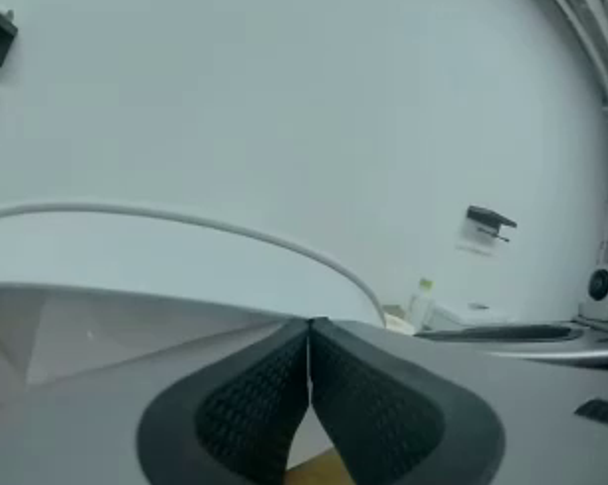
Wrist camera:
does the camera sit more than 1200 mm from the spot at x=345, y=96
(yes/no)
no

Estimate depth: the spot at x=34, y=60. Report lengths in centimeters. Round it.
About 45 cm.

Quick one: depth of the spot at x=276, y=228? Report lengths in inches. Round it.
Estimated at 32 in.

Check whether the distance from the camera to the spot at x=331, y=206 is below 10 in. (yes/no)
no

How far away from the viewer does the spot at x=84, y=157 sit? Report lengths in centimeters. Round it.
It's 57 cm away.

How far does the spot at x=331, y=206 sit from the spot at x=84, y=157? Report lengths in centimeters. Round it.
Just about 66 cm.

